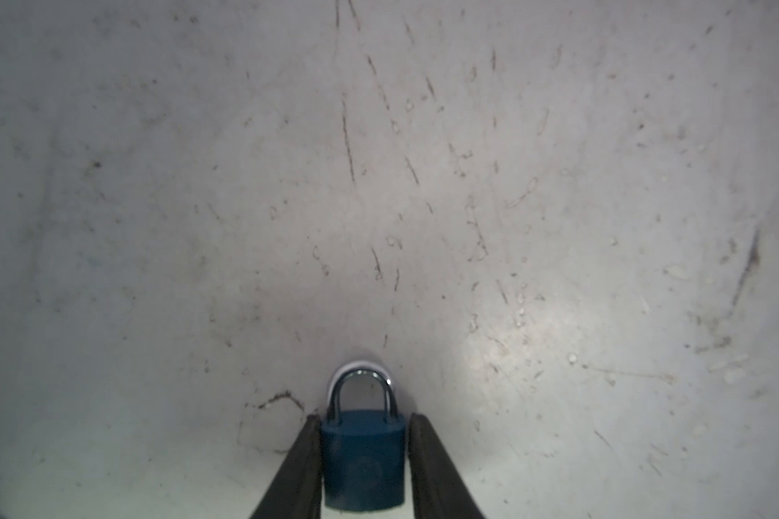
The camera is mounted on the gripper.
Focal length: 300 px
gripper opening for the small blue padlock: 1 inch
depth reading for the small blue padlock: 3 inches
